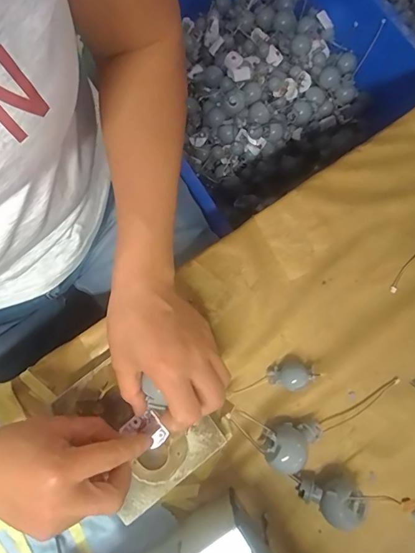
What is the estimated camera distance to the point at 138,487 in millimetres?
329

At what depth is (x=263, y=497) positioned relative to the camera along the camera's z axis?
355 millimetres

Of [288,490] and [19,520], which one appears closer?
[19,520]

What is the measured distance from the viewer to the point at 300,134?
718 millimetres

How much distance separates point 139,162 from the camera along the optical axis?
0.312 meters

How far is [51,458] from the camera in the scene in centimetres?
26.3

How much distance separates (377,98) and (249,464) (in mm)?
625

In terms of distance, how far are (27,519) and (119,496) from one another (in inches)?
2.30

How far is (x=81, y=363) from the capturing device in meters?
0.370

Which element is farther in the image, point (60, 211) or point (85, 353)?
point (85, 353)

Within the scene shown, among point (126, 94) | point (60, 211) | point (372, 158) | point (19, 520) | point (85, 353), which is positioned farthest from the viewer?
point (372, 158)

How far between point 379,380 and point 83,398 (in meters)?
0.263

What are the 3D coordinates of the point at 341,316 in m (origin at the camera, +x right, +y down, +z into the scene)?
(0.125, 0.037, 0.379)

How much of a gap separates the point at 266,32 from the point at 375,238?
0.530 m

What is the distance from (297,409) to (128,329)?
17.5 cm

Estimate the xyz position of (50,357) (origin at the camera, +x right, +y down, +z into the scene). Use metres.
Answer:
(-0.142, 0.074, 0.372)

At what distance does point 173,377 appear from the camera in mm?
279

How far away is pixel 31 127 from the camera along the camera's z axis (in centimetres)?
20.3

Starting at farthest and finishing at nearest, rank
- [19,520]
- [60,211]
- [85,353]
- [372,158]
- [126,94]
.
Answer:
[372,158], [85,353], [60,211], [126,94], [19,520]

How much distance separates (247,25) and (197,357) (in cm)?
67.4

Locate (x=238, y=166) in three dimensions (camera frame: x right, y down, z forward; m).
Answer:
(0.056, -0.198, 0.730)

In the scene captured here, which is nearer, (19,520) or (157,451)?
(19,520)

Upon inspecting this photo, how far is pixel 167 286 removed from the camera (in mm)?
308
